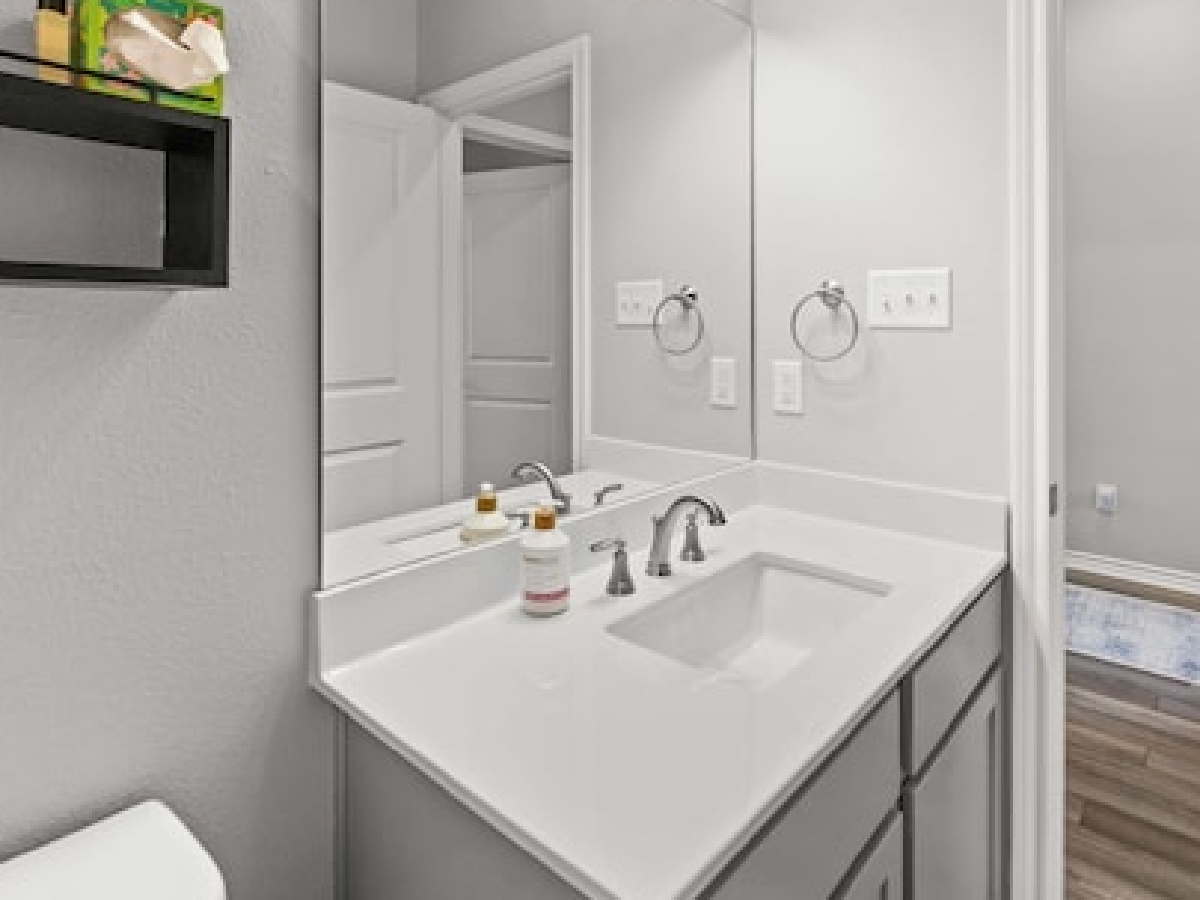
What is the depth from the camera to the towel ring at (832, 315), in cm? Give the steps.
Opposite edges: (825, 279), (824, 364)
Real span across the line of sight ≈ 18.6 cm
Span in the image = √((825 - 824)² + (364 - 279)²) = 85 px
Focal length ≈ 790 px
Depth = focal length × real span / span in the image = 790 × 18.6 / 85 = 172.9 cm
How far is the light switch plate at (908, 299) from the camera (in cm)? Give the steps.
Opposite edges: (865, 299), (952, 299)
Real span across the line of sight ≈ 17.7 cm
Span in the image = 952 - 865 = 87 px
Depth = focal length × real span / span in the image = 790 × 17.7 / 87 = 160.7 cm
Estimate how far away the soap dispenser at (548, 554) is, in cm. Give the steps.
Opposite edges: (545, 504), (545, 617)
Real span across the line of sight ≈ 17.5 cm
Span in the image = 617 - 504 = 113 px
Depth = focal length × real span / span in the image = 790 × 17.5 / 113 = 122.3 cm
